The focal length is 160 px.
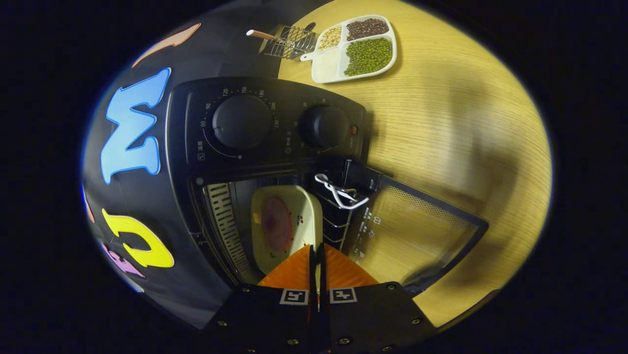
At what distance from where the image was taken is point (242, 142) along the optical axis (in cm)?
7.5

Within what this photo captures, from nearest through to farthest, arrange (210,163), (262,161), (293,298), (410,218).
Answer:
(293,298)
(210,163)
(262,161)
(410,218)

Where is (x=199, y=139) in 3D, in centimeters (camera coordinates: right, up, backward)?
(-6.5, 2.6, -6.7)

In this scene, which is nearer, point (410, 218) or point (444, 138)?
point (444, 138)

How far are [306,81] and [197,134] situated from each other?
25.7cm

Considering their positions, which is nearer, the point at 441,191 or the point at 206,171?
the point at 206,171

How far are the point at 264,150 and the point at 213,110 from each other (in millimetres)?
44

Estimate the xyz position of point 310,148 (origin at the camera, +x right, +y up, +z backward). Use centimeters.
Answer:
(-0.3, 2.8, -11.7)

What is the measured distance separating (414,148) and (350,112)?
0.239 feet

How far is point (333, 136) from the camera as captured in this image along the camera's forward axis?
4.34 inches

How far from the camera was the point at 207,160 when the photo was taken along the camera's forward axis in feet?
0.247

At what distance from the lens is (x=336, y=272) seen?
3.47 inches

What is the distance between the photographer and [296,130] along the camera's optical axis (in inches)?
4.07

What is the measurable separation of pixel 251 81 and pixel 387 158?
0.149m

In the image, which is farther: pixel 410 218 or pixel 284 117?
pixel 410 218

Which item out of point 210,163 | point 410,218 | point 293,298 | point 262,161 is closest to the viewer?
point 293,298

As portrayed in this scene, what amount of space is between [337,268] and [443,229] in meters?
0.108

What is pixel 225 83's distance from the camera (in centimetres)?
6.4

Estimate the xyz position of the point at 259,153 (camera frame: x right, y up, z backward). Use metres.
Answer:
(-0.035, 0.020, -0.094)

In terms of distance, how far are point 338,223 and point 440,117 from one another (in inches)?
5.85

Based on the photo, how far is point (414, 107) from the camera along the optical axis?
0.373 feet

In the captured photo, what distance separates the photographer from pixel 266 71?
1.101 ft

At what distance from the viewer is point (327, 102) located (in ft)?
0.363
